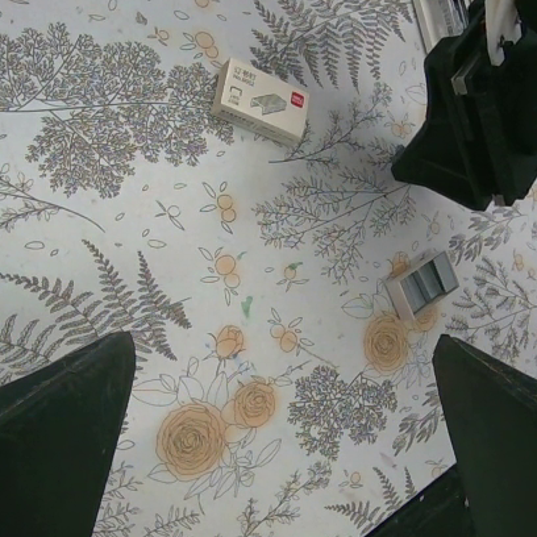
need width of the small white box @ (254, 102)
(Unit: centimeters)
3.3
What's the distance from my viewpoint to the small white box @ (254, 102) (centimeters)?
29.7
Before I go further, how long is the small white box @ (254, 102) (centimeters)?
5.6
